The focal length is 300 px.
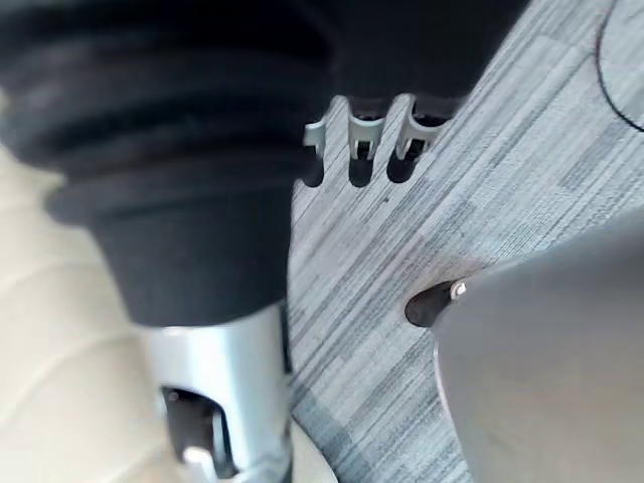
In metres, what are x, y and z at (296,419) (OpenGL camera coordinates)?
(-0.039, -0.358, -0.650)

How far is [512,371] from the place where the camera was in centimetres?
9.2

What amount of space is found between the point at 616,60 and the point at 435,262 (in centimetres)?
46.8

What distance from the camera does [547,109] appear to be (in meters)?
0.543

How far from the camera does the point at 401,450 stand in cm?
55.2

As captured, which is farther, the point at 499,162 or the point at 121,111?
the point at 499,162

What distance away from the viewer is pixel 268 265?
2.59 inches

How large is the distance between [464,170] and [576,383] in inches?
23.25

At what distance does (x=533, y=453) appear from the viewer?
0.081 meters

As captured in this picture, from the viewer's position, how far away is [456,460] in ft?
1.686

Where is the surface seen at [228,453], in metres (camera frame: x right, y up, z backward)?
(-0.018, -0.042, -0.063)

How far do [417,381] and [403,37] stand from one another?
596 millimetres

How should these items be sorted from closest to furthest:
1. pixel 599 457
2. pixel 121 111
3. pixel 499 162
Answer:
pixel 121 111 < pixel 599 457 < pixel 499 162

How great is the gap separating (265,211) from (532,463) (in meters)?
0.097

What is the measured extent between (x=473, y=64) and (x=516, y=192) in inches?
22.52

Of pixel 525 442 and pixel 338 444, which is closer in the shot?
pixel 525 442

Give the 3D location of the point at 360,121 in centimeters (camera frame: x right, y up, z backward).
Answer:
(2.1, 6.0, -13.7)

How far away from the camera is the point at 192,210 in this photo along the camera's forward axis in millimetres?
52

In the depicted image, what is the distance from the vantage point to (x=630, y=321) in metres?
0.067

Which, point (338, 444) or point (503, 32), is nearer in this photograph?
point (503, 32)

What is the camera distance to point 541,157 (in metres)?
0.537

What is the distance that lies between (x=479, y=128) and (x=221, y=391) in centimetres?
68.1

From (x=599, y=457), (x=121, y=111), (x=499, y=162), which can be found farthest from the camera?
(x=499, y=162)
